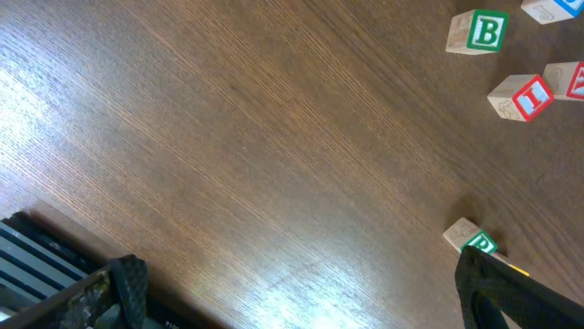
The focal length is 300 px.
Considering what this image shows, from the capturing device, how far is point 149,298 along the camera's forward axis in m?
0.091

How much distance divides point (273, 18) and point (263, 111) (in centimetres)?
8.0

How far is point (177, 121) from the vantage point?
0.273m

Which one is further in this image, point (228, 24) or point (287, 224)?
point (287, 224)

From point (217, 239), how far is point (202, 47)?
0.187 meters

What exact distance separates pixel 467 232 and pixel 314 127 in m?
0.193

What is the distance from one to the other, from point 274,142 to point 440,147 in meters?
0.167

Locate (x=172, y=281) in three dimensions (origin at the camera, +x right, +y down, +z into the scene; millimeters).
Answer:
(-129, 124, 317)

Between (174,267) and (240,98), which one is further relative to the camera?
(174,267)

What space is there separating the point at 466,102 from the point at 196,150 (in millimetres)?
265

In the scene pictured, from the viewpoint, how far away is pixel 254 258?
31.7 cm

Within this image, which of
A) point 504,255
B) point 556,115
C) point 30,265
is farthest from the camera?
point 504,255

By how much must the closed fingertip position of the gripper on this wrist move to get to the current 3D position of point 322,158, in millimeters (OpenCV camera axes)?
(30, -41, 197)

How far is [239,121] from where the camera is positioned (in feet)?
0.910

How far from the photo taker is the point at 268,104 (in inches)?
10.83

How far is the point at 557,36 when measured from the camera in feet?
0.905

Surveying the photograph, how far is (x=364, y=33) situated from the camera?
26.4 centimetres

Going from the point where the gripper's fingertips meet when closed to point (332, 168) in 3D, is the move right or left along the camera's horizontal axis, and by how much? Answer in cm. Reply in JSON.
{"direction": "right", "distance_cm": 4.1}

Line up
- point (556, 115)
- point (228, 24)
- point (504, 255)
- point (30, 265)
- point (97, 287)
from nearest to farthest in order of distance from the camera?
point (97, 287) < point (228, 24) < point (30, 265) < point (556, 115) < point (504, 255)

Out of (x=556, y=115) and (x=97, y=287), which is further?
(x=556, y=115)

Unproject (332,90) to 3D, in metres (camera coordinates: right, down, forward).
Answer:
(0.037, -0.070, 0.275)

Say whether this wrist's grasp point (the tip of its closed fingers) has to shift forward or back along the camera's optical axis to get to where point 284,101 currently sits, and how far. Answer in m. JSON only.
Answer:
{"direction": "forward", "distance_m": 0.180}

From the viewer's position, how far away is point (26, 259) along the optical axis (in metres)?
0.274

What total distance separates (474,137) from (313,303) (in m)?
0.249

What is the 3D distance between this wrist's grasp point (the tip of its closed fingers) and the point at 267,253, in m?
0.231

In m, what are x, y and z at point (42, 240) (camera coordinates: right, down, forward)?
(-0.240, 0.072, 0.282)

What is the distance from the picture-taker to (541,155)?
0.307 m
